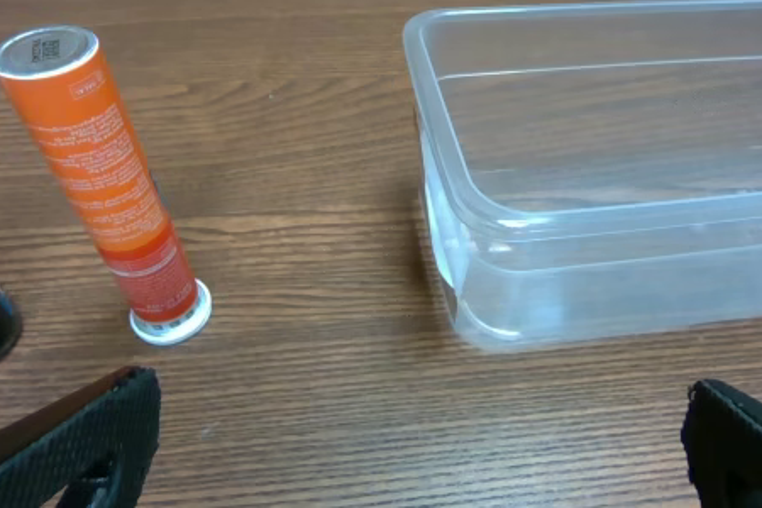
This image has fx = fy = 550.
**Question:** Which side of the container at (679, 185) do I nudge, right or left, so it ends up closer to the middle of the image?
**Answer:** right

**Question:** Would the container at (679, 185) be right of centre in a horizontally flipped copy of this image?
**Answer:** no

